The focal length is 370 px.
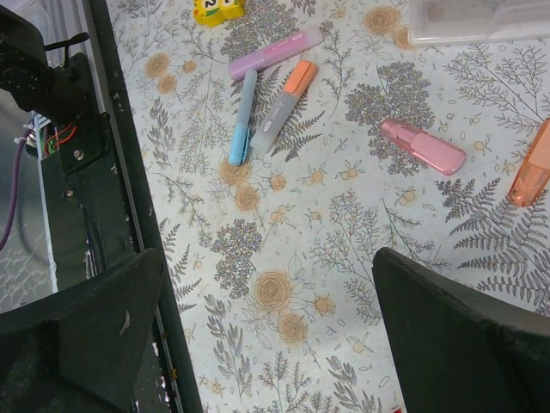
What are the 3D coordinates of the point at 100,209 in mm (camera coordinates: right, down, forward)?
(-226, 4, 477)

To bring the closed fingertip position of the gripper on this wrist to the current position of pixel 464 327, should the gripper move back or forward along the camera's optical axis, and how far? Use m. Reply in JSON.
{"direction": "back", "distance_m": 0.069}

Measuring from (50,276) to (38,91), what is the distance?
0.234 m

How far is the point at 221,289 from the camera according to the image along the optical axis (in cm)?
39.6

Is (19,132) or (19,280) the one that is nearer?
(19,280)

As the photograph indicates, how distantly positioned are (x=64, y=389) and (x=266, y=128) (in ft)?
1.196

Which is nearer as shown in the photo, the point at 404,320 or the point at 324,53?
the point at 404,320

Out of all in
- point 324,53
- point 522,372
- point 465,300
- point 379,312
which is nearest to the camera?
point 522,372

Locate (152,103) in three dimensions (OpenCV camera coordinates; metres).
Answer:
(-0.167, -0.140, 0.504)

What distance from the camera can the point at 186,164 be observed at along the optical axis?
1.498 feet

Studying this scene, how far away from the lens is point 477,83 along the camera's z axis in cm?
37.2

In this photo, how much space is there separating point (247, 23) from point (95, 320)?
1.578ft

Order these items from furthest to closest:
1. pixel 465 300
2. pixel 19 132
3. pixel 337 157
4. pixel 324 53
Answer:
pixel 19 132
pixel 324 53
pixel 337 157
pixel 465 300

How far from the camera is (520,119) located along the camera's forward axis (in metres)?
0.349

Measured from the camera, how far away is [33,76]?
1.425ft

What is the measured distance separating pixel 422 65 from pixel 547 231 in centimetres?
20.3

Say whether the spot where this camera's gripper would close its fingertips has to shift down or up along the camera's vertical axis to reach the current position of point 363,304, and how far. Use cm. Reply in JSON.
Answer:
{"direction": "down", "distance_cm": 7.1}

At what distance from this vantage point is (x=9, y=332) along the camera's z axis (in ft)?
0.217

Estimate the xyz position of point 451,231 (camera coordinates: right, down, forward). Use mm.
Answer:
(161, 22, 340)

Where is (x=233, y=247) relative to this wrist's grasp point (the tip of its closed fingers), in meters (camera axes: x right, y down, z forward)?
(-0.042, 0.024, 0.256)

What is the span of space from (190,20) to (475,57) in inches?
14.71

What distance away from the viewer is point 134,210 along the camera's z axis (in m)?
0.467

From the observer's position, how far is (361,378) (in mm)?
329

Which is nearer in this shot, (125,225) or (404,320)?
(404,320)

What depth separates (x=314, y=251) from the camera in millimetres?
375

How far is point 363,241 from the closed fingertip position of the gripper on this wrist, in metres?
0.232

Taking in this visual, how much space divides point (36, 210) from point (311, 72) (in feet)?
1.374
